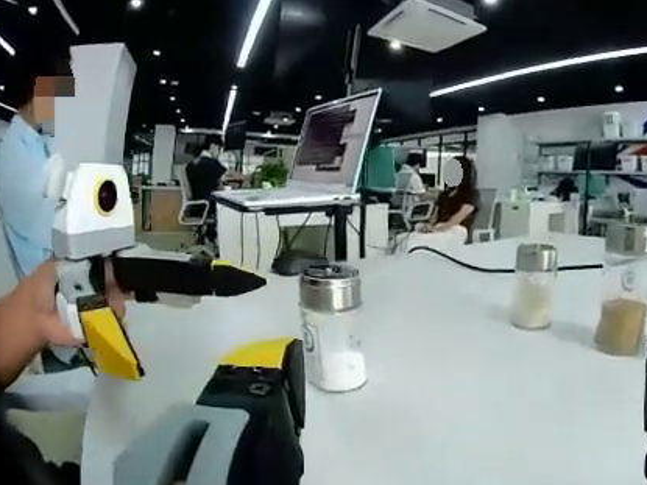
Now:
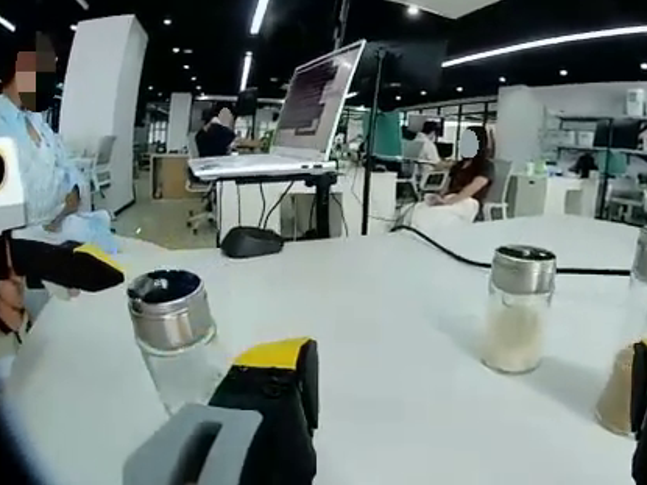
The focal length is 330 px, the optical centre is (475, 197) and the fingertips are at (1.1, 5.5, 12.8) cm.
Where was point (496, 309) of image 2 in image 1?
[519, 286]
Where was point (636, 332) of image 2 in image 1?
[616, 293]
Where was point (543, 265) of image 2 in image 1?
[550, 253]
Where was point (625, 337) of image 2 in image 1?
[609, 295]
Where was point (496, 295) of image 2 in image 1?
[519, 275]
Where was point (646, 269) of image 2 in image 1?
[613, 244]
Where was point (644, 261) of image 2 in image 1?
[612, 239]
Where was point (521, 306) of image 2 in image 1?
[537, 284]
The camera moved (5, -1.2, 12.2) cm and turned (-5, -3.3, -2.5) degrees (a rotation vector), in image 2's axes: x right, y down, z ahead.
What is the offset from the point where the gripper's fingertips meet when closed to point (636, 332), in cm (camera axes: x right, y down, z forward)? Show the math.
Match in image 1: (616, 293)
Lens distortion: too large to triangulate
Depth by eye ≈ 14.9 cm
Right of the camera ≈ 8.5 cm
Down from the camera ≈ 7.2 cm
Offset = (right, down, depth) − fingertips = (8.5, 7.2, 14.9) − (1.1, 5.5, 12.8) = (7.4, 1.7, 2.1) cm
Between the fingers? no
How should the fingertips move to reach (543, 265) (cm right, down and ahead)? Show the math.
Match in image 1: (550, 253)
Lens distortion: small
Corrected for the turn = (550, 253) rotated by (5, 3.3, 2.5) degrees = (567, 228)
Disparity in y = 228 − 265 = -37 px
Pixels from centre = 228 − 197 = 31 px
Depth = (focal length × move down − pixels from centre × move ahead) / disparity = (330 × (-1.2) − 31 × 12.2) / (-37) = (-396 − 378.2) / (-37) = -774.2 / (-37) = 20.9 cm
Right of the camera ≈ 4.4 cm
Down from the camera ≈ 4.5 cm
Offset = (right, down, depth) − fingertips = (4.4, 4.5, 20.9) − (1.1, 5.5, 12.8) = (3.3, -1.0, 8.1) cm
Between the fingers? no
